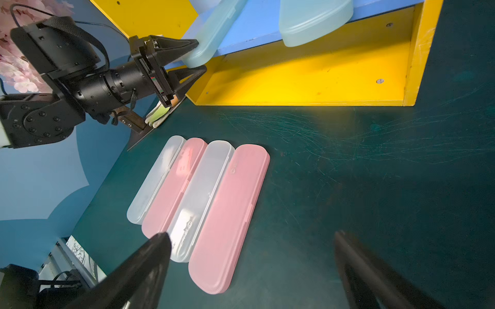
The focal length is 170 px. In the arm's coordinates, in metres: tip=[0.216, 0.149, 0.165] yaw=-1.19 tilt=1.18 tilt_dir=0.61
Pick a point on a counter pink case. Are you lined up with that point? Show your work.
Counter pink case: at (220, 239)
Where the gripper would land if lowered vertically: (317, 268)
Offset right in the image ≈ -0.133 m
Offset up in the image ≈ 0.036 m
Image right, in the arm's axes = (cos(yaw), sin(yaw)) = (cos(-1.19), sin(-1.19)) = (0.372, -0.928)
Image up, in the arm's axes = (-sin(yaw), cos(yaw)) = (0.928, 0.372)
Move = offset right * image right + offset up * image up = -0.133 * (0.372, -0.928) + 0.036 * (0.928, 0.372) = (-0.016, 0.137) m
Target = tip + move = (0.216, 0.149) + (-0.016, 0.137) = (0.200, 0.286) m
Distance to move = sqrt((-0.016)^2 + 0.137^2) = 0.138 m
Lined up (within 0.02 m)? 0.138 >= 0.02, so no
